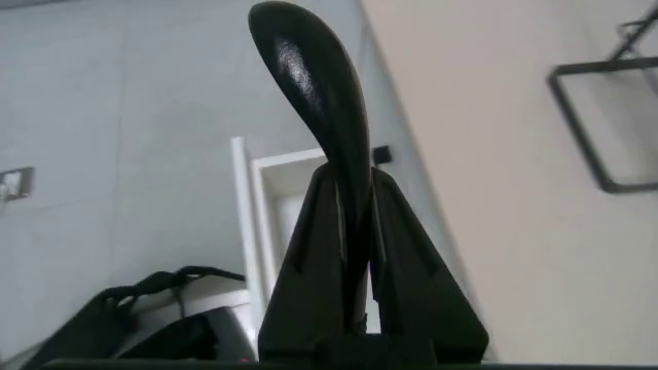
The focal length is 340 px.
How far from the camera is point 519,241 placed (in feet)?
0.82

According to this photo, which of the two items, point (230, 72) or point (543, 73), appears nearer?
point (543, 73)

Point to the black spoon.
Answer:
[314, 87]

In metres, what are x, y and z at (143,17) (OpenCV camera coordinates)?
(-0.810, -0.726, 1.474)

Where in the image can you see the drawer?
(272, 195)

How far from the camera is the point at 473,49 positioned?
13.20 inches

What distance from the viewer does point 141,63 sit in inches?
54.03

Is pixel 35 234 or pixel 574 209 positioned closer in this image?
pixel 574 209

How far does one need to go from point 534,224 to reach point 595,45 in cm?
23.5

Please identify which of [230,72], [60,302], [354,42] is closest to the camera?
[354,42]

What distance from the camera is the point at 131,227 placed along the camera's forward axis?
1108 mm

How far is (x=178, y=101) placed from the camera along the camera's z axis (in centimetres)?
128.2

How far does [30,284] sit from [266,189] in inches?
38.89

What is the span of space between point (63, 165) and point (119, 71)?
436mm

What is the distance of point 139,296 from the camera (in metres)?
0.78

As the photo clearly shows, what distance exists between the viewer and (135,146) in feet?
4.01

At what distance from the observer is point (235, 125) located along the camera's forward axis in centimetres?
121.9

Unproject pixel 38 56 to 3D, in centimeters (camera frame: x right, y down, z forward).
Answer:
(-123.6, -54.2, 143.3)

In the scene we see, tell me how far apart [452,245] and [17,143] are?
162.9 centimetres
